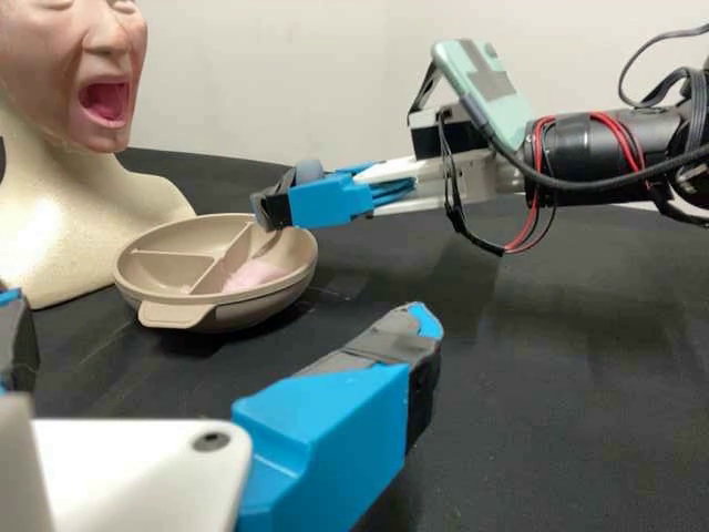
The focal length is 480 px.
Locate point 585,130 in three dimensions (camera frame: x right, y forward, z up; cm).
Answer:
(13.4, 28.3, 7.9)

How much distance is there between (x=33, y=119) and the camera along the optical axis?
407 millimetres

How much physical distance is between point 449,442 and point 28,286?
37.7 cm

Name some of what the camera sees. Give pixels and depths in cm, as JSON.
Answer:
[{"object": "grey spoon handle", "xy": [305, 176], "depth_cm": 36.3}]

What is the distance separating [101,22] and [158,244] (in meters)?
0.189

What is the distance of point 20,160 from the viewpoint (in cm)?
44.8

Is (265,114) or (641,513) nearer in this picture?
(641,513)

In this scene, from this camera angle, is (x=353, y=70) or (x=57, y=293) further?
(x=353, y=70)

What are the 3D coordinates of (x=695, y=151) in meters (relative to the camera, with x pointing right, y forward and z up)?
(0.176, 0.253, 0.060)

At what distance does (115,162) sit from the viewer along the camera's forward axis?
1.671 feet

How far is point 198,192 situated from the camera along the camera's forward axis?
685 mm

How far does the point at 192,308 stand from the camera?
1.148 ft

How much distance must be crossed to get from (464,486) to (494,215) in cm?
38.9

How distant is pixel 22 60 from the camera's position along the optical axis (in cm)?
36.4

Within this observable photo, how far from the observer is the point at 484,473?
0.281 metres

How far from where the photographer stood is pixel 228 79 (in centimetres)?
76.1

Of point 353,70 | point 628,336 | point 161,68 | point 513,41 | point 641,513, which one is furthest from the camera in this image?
point 161,68

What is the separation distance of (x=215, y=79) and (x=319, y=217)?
532 mm
